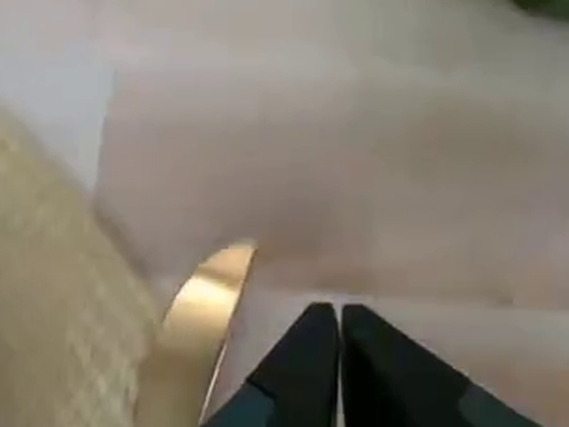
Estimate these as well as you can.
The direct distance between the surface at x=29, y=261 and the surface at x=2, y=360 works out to 1.9 centimetres.
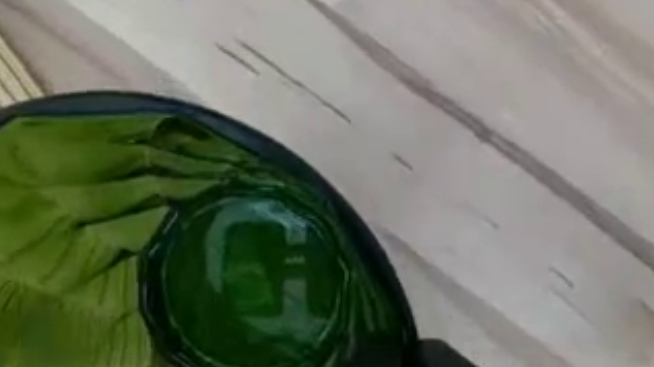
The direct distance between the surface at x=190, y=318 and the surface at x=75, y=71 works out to 10.0 centimetres.
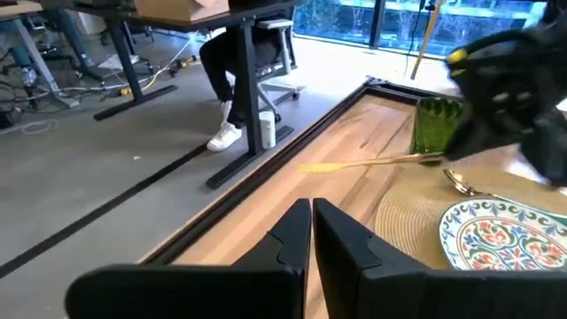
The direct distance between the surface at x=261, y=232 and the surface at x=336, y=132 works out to 31.4 centimetres.
